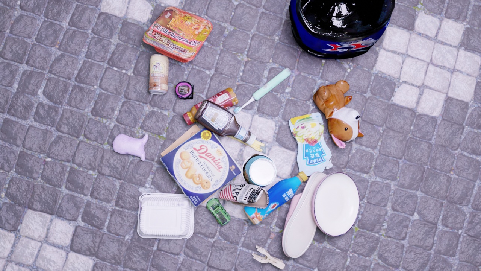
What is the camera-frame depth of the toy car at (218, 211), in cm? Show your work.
Opposite edges: (209, 200), (227, 223)
Actual size across the line of sight ≈ 9.0 cm
Apparent size = √((227 − 209)² + (223 − 200)²) = 29 px
Focal length ≈ 340 px
Distance = focal length × actual size ÷ apparent size = 340 × 9.0 ÷ 29 = 105.5 cm
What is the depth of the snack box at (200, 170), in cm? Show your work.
Opposite edges: (179, 138), (219, 190)
Actual size across the line of sight ≈ 20.2 cm
Apparent size = √((219 − 179)² + (190 − 138)²) = 66 px
Distance = focal length × actual size ÷ apparent size = 340 × 20.2 ÷ 66 = 104.1 cm
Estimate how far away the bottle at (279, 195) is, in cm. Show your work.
Opposite edges: (248, 218), (306, 174)
Actual size across the line of sight ≈ 22.0 cm
Apparent size = √((306 − 248)² + (218 − 174)²) = 73 px
Distance = focal length × actual size ÷ apparent size = 340 × 22.0 ÷ 73 = 102.5 cm
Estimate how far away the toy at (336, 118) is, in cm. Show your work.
Opposite edges: (328, 84), (354, 139)
Actual size across the line of sight ≈ 18.6 cm
Apparent size = √((354 − 328)² + (139 − 84)²) = 61 px
Distance = focal length × actual size ÷ apparent size = 340 × 18.6 ÷ 61 = 103.7 cm
